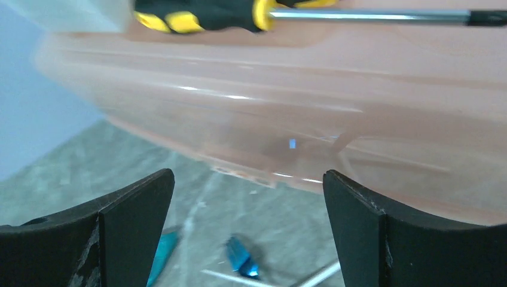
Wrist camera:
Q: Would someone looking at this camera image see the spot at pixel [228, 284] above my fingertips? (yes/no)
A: No.
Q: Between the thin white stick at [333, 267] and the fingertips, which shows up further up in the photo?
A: The fingertips.
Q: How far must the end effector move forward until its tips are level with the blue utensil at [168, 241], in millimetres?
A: 43 mm.
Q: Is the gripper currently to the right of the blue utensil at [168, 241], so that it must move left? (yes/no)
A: Yes.
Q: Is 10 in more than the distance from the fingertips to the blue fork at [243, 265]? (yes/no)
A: Yes.
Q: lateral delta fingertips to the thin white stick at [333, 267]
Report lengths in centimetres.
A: Right by 8.5 cm.
